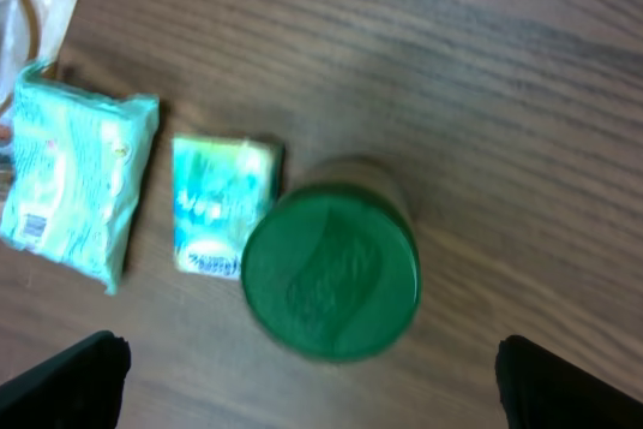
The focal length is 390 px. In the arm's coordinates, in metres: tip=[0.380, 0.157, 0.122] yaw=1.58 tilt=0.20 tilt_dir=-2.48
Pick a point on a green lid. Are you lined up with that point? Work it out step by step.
Green lid: pixel (331, 282)
Where the gripper would land: (334, 276)
Gap right in the picture ≈ -0.001 m
Gap up in the picture ≈ -0.003 m
Picture right, in the arm's axes = (cos(yaw), sin(yaw)) = (cos(1.58), sin(1.58)) = (-0.009, 1.000)
Picture up, in the arm's axes = (-sin(yaw), cos(yaw)) = (-1.000, -0.009)
Move = gap right * picture right + gap up * picture up = -0.001 * (-0.009, 1.000) + (-0.003) * (-1.000, -0.009) = (0.003, -0.001) m
New position = tip + move = (0.380, 0.157) + (0.003, -0.001) = (0.383, 0.156) m
Distance to move = sqrt(0.003^2 + (-0.001)^2) = 0.003 m
Lined up (within 0.02 m)? 0.003 < 0.02, so yes
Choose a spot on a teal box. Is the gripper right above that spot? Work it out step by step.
Teal box: pixel (224, 168)
Where the gripper would land: (334, 276)
Gap right in the picture ≈ -0.060 m
Gap up in the picture ≈ 0.027 m
Picture right, in the arm's axes = (cos(yaw), sin(yaw)) = (cos(1.58), sin(1.58)) = (-0.009, 1.000)
Picture up, in the arm's axes = (-sin(yaw), cos(yaw)) = (-1.000, -0.009)
Move = gap right * picture right + gap up * picture up = -0.060 * (-0.009, 1.000) + 0.027 * (-1.000, -0.009) = (-0.026, -0.060) m
New position = tip + move = (0.380, 0.157) + (-0.026, -0.060) = (0.354, 0.097) m
Distance to move = sqrt((-0.026)^2 + (-0.060)^2) = 0.065 m
Lined up (within 0.02 m)? 0.065 >= 0.02, so no
